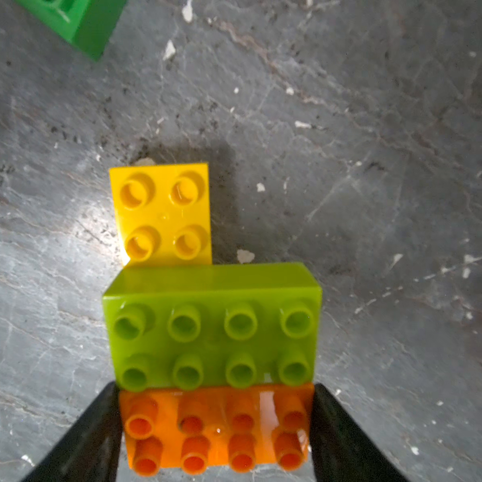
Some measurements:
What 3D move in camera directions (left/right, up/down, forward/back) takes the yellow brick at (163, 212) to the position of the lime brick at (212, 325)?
0.6 in to the right, then 1.3 in down, then 0.3 in back
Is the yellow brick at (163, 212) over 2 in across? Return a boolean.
false
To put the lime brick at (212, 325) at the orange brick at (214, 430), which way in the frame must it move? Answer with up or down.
down
